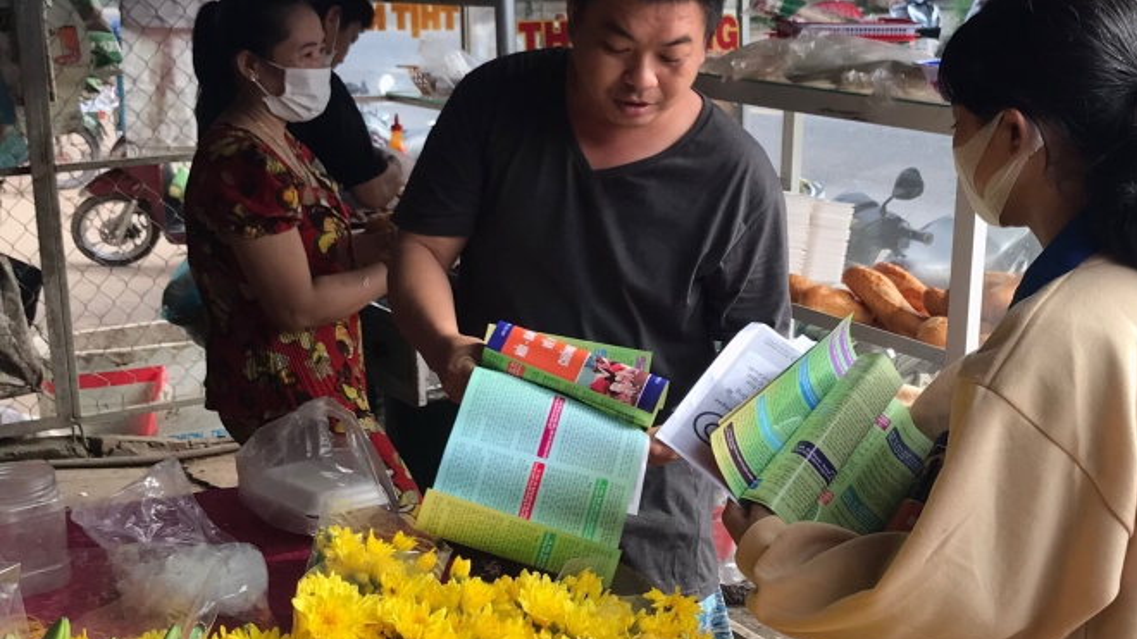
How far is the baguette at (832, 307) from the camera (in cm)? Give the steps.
Opposite edges: (802, 295), (872, 318)
Physical size ≈ 17.2 cm
Apparent size = √((872 - 802)² + (318 - 295)²) = 74 px
Focal length ≈ 1120 px
Distance from the camera = focal length · physical size / apparent size = 1120 · 17.2 / 74 = 260.3 cm
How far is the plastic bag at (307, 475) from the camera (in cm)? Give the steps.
Opposite edges: (242, 502), (369, 439)
Physical size ≈ 20.2 cm
Apparent size = √((369 - 242)² + (502 - 439)²) = 142 px
Distance from the camera = focal length · physical size / apparent size = 1120 · 20.2 / 142 = 159.3 cm
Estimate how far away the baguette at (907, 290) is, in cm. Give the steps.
Opposite edges: (876, 262), (928, 315)
Physical size ≈ 17.2 cm
Apparent size = √((928 - 876)² + (315 - 262)²) = 74 px
Distance from the camera = focal length · physical size / apparent size = 1120 · 17.2 / 74 = 260.3 cm
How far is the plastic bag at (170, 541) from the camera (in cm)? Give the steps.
Opposite edges: (155, 466), (245, 620)
Physical size ≈ 21.3 cm
Apparent size = √((245 - 155)² + (620 - 466)²) = 178 px
Distance from the camera = focal length · physical size / apparent size = 1120 · 21.3 / 178 = 134.0 cm
